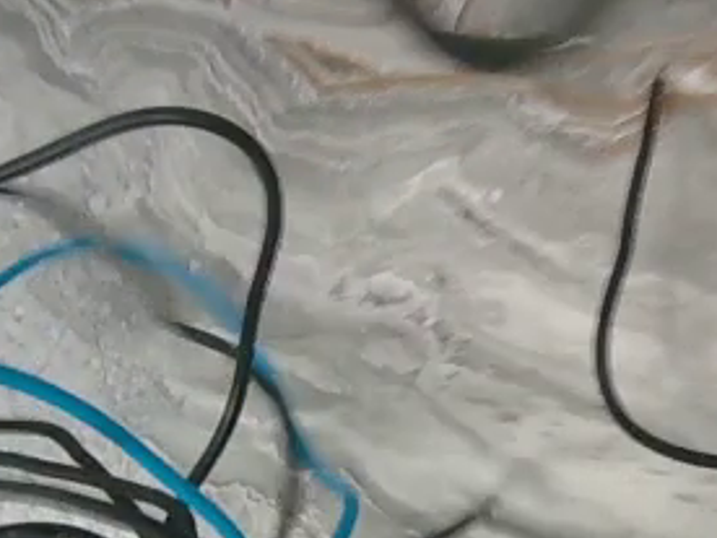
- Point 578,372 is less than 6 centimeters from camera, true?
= no
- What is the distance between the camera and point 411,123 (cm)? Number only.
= 16
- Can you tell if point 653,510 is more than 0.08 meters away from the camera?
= yes
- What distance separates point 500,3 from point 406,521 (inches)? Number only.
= 3
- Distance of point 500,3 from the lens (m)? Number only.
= 0.15
